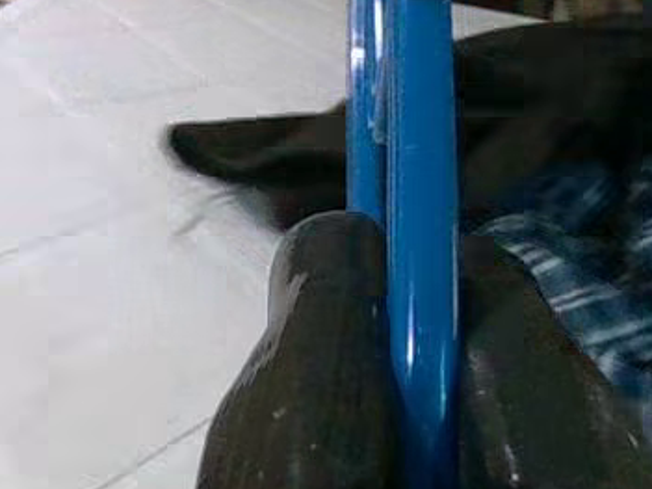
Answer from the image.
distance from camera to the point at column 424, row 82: 0.08 metres.
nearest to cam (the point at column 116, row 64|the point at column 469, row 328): The point at column 469, row 328.
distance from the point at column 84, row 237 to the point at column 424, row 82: 0.26 metres.
